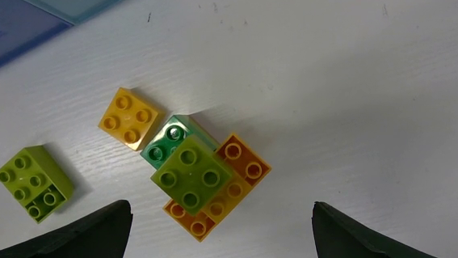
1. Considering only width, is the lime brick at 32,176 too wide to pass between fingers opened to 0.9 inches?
yes
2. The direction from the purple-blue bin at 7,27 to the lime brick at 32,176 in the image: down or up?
down
